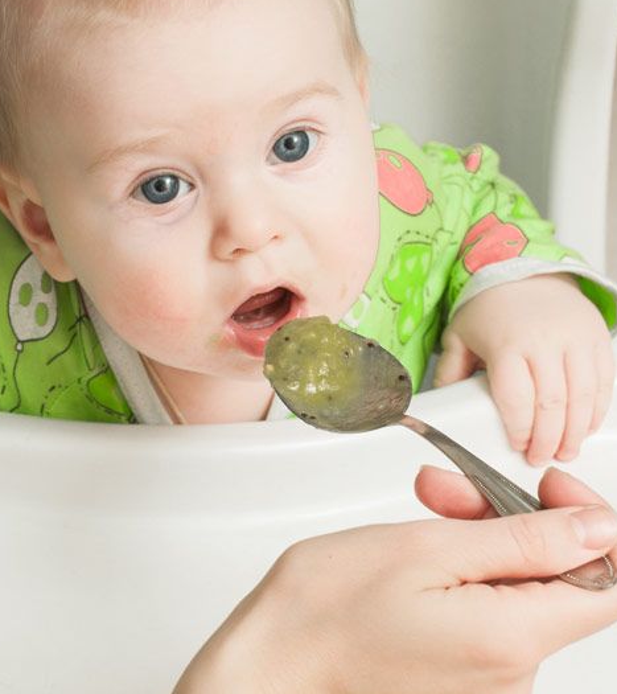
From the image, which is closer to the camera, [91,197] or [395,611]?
[395,611]

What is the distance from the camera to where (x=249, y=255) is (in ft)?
2.13

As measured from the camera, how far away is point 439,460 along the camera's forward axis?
2.33 feet

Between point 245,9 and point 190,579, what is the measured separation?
0.26m

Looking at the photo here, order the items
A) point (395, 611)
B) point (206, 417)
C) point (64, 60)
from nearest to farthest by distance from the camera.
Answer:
point (395, 611) → point (64, 60) → point (206, 417)

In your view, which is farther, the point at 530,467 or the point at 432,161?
the point at 432,161

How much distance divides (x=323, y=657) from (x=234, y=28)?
0.29 meters

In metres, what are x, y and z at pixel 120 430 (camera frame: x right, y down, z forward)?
(-0.09, 0.04, 0.70)

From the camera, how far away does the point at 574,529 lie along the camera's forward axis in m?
0.51

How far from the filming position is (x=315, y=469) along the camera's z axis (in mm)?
697

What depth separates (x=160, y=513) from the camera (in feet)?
2.27

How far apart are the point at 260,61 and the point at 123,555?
240 millimetres

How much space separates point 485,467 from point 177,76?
8.9 inches

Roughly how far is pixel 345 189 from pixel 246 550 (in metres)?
0.18

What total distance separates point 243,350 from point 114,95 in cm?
13

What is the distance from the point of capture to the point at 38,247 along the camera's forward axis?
2.51 ft

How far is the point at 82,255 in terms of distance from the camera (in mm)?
701

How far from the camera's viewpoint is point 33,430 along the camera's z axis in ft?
2.30

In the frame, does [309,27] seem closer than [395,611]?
No

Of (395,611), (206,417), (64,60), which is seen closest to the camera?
(395,611)

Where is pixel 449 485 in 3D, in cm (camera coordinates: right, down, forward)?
(5, 5, 56)

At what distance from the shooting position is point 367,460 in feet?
2.31

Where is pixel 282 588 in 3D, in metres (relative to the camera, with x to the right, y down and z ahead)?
(-0.01, 0.09, 0.52)
